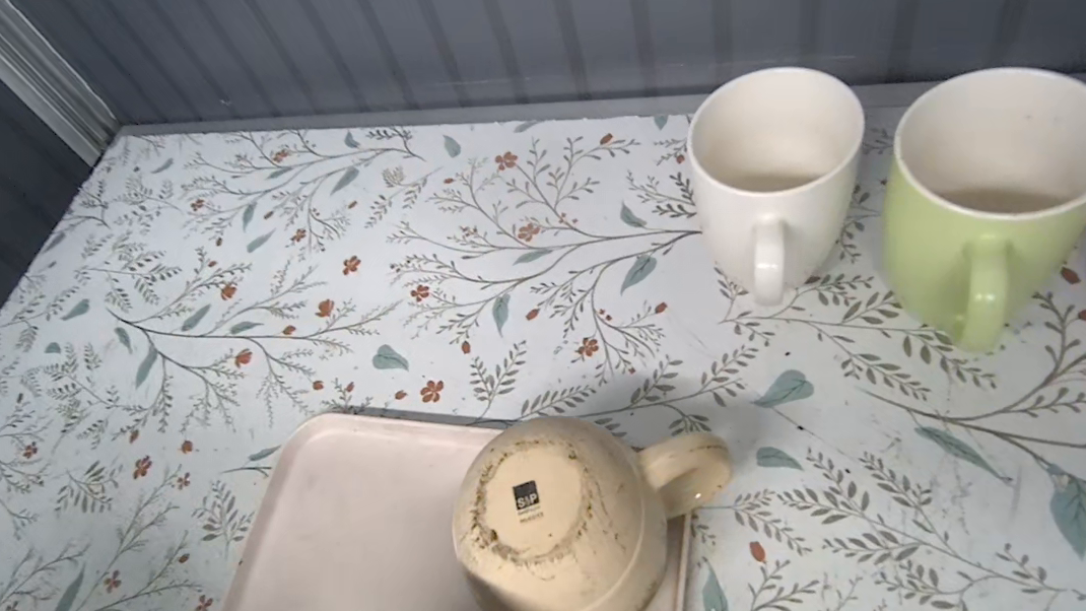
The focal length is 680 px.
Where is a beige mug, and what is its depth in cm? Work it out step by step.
Pixel: (564, 504)
Edges: (453, 520), (667, 545)
Size in the image = sqrt((667 - 453)**2 + (545 - 520)**2) = 215 px
True size ~ 9.5 cm
Distance from the camera = focal length * true size / size in the image = 680 * 9.5 / 215 = 30.0 cm
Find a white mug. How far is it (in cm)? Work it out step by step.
Pixel: (782, 124)
Edges: (691, 169), (849, 199)
Size in the image = sqrt((849 - 691)**2 + (199 - 169)**2) = 161 px
True size ~ 8.0 cm
Distance from the camera = focal length * true size / size in the image = 680 * 8.0 / 161 = 33.8 cm
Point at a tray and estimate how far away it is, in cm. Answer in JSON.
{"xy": [348, 547], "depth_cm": 41.7}
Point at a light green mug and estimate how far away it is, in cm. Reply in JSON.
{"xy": [1012, 141], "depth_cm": 32.7}
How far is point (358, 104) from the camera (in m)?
0.651
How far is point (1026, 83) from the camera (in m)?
0.307
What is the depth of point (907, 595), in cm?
31.3
